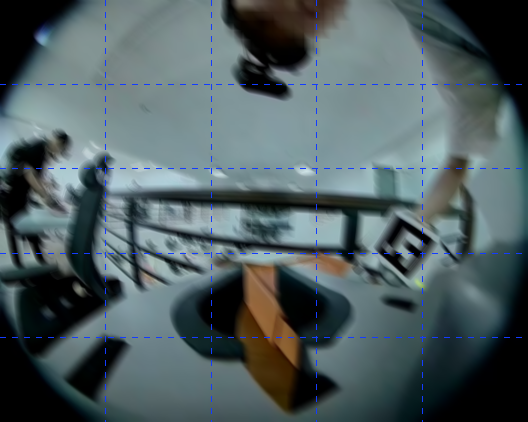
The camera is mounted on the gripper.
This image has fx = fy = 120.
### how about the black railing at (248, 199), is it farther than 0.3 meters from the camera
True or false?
true

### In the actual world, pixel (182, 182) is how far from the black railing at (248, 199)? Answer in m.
5.21

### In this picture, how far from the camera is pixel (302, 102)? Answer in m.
2.02

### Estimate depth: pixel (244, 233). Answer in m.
6.71

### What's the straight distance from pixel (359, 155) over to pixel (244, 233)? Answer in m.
6.07

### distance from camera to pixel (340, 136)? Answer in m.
2.80

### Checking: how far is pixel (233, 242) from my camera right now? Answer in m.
0.53

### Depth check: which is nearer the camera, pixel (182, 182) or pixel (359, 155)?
pixel (359, 155)

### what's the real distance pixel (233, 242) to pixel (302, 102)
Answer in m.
2.95

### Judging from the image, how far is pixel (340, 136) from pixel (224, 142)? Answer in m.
3.38

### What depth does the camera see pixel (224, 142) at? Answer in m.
3.44

